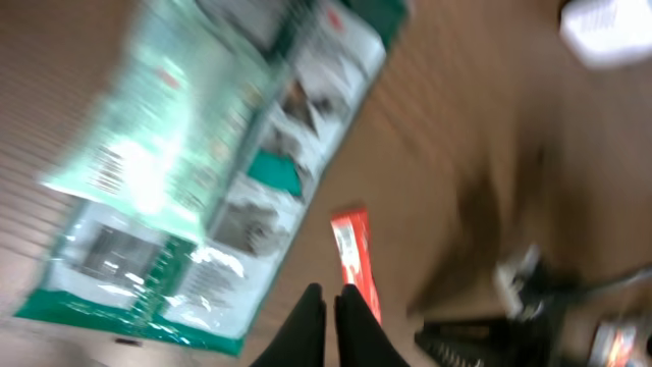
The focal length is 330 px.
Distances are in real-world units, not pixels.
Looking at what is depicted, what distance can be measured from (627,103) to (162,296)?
1.847 ft

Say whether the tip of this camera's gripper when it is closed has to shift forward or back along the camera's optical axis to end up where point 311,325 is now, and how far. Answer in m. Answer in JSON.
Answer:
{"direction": "back", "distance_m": 0.025}

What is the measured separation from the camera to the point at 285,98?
219 mm

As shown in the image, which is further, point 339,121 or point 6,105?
point 339,121

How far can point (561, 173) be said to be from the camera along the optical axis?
0.39 m

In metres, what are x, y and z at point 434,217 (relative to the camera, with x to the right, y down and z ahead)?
(0.102, 0.032, 0.318)

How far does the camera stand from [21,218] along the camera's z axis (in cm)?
18.6

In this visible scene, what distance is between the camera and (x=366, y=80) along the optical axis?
249 mm

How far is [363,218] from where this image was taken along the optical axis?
28.3 cm

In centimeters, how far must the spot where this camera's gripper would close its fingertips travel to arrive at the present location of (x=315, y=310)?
1.9

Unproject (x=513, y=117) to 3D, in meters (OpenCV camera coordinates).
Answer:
(0.191, -0.068, 0.338)

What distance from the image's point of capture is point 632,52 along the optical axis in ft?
1.11

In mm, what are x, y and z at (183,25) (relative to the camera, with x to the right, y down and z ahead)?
(-76, -83, 172)

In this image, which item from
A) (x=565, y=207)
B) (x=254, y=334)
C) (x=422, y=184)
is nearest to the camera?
(x=254, y=334)

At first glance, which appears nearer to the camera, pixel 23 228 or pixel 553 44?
pixel 23 228

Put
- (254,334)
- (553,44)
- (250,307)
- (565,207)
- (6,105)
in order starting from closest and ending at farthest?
(6,105) → (250,307) → (254,334) → (553,44) → (565,207)

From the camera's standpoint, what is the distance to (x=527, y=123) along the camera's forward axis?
1.145 feet

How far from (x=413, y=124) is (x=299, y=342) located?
251mm

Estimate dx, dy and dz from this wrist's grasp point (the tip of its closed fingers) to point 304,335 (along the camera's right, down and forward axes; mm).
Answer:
(-4, -4, -30)

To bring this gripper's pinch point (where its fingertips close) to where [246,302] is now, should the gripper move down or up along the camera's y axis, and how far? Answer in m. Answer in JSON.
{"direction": "down", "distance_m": 0.051}

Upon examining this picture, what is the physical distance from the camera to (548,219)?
0.40 metres

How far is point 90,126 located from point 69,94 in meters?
0.02

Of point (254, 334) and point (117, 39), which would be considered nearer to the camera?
point (117, 39)

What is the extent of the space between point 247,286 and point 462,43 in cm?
27.2

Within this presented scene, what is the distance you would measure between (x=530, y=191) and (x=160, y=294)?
378 millimetres

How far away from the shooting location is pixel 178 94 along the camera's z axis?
174mm

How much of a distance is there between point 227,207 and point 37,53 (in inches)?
5.14
